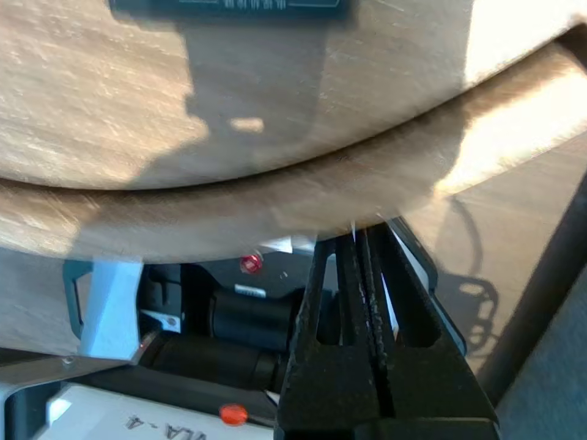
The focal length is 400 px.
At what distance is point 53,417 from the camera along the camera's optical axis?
0.307 meters

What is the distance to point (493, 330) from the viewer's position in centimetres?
81.4

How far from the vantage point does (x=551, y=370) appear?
623mm

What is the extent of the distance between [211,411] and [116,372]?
0.103 metres

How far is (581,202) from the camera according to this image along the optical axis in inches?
26.98

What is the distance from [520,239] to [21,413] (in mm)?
781

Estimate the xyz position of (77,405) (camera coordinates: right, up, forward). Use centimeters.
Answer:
(-17.4, -15.0, 31.7)

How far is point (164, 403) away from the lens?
0.331 meters

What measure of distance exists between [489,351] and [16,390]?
2.740ft

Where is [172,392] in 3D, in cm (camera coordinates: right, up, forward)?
(-10.6, -15.1, 34.6)

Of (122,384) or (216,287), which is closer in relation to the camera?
(122,384)

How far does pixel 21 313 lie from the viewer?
38.08 inches

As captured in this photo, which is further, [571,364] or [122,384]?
[571,364]

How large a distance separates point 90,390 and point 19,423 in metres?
0.053

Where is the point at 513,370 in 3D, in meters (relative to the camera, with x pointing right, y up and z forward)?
(0.453, -0.309, 0.797)

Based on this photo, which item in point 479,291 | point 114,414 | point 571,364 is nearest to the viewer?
point 114,414

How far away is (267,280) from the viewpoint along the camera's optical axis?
0.555 metres

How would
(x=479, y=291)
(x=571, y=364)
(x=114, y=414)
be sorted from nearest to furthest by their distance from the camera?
(x=114, y=414), (x=571, y=364), (x=479, y=291)

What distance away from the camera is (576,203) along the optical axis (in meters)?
0.689

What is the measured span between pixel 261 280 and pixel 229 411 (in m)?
0.245

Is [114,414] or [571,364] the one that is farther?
[571,364]

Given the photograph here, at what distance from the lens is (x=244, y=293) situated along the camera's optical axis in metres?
0.575

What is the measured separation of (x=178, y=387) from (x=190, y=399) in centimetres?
2.1
